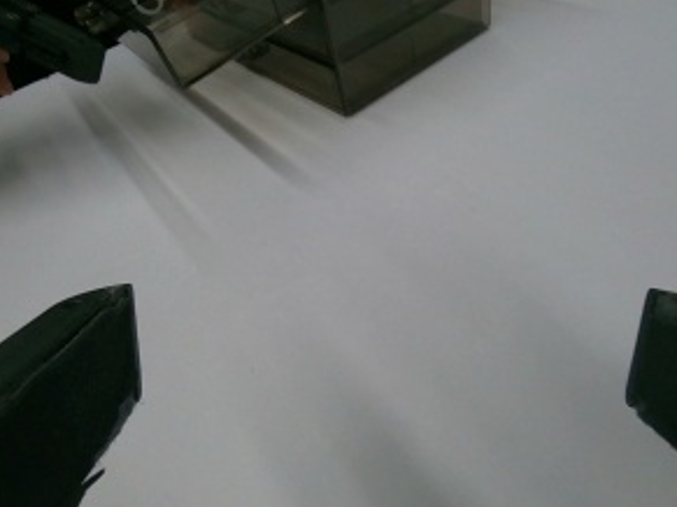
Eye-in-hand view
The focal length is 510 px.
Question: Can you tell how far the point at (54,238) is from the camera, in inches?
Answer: 11.8in

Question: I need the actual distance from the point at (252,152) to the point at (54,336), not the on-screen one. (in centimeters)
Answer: 25.6cm

